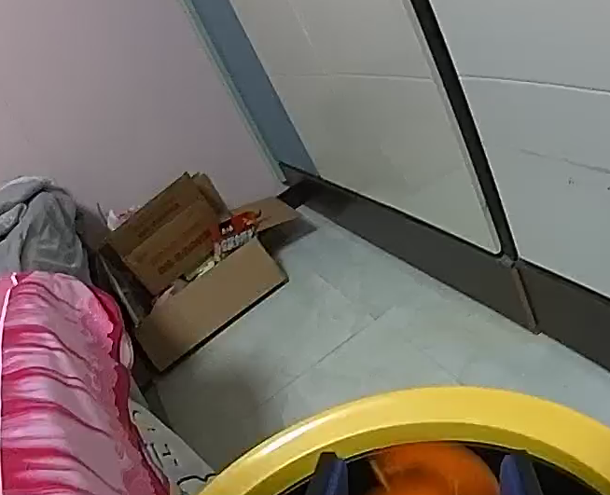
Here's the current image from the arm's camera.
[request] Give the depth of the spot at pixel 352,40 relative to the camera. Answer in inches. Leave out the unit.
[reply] 37
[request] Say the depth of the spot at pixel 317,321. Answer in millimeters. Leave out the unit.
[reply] 1385
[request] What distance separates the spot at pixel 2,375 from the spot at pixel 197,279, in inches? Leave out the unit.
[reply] 41
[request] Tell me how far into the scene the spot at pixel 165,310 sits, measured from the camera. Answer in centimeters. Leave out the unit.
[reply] 152
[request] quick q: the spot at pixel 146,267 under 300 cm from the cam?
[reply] yes
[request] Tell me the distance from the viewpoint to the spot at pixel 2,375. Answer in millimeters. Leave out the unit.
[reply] 525
